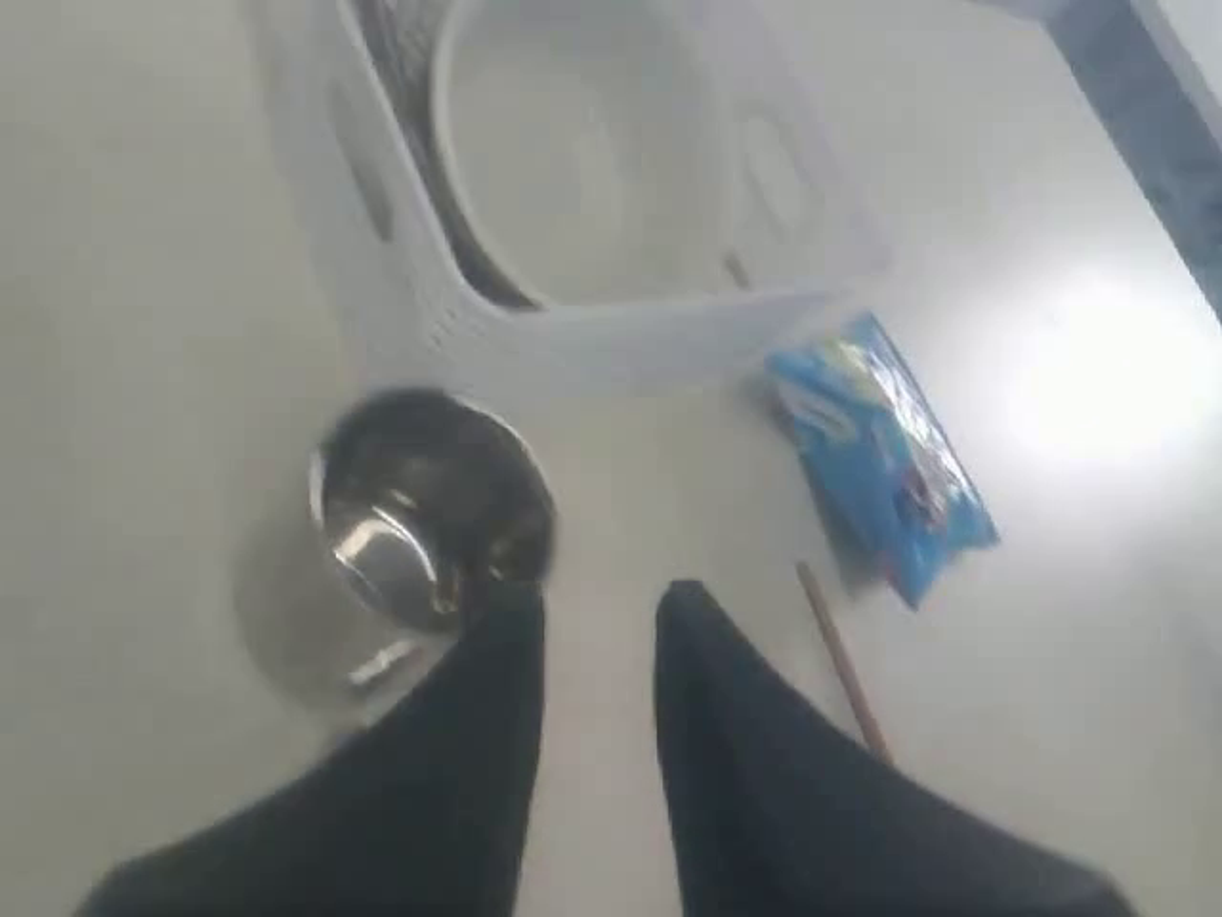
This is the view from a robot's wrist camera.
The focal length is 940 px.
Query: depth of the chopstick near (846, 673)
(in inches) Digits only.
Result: 16.0
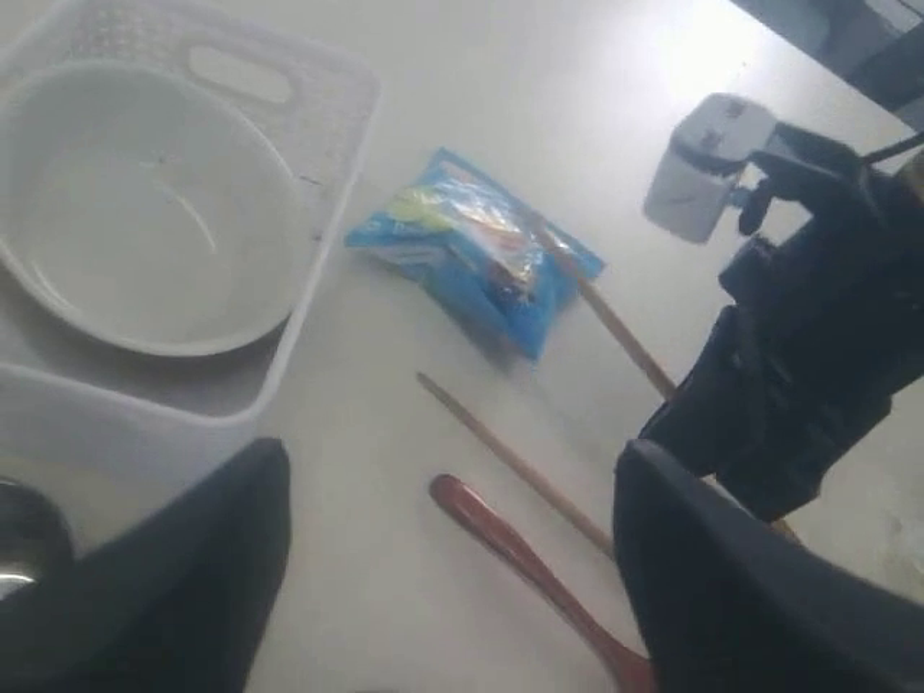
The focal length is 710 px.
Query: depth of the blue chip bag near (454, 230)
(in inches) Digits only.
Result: 14.6
